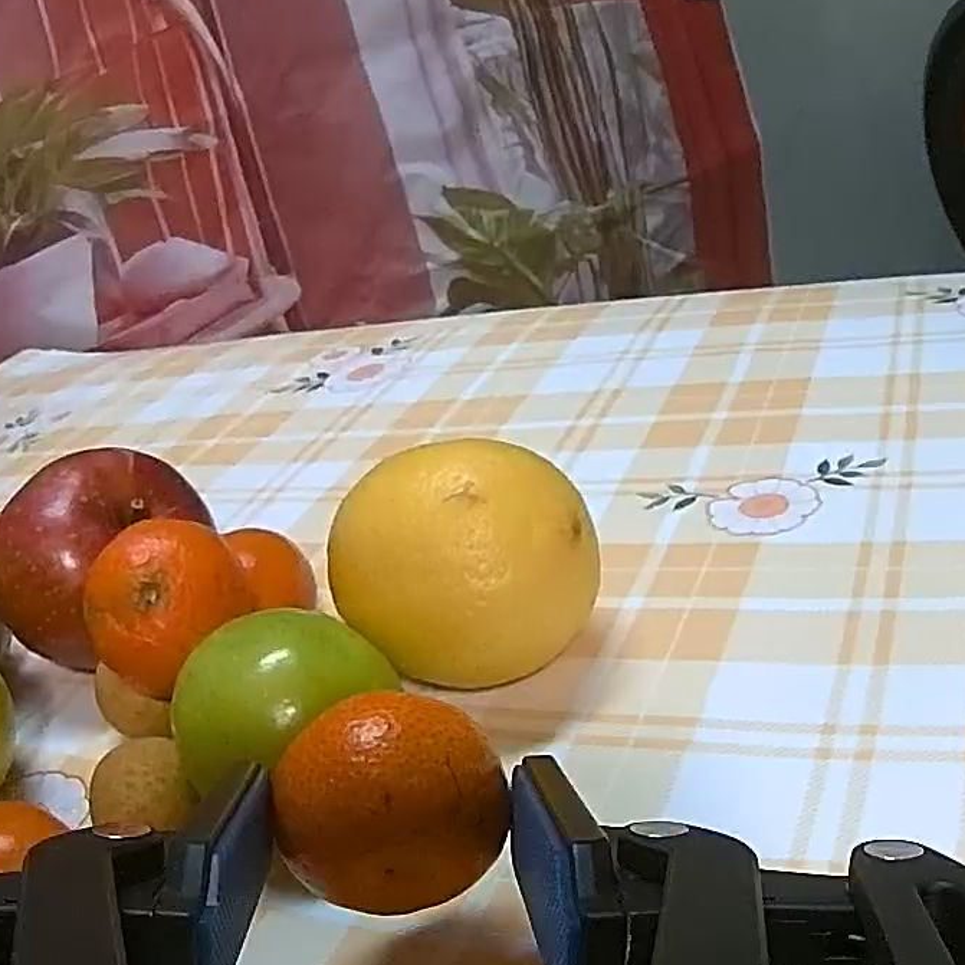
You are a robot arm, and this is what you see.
### To get the green apple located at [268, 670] out of the picture by the shortest sideways route, do I slide it right or left?
left

### To wedge a folded napkin into the gap between the yellow fruit located at [459, 547] and the green apple, which side of the yellow fruit located at [459, 547] should it go against, from the camera's view: left or right?
left

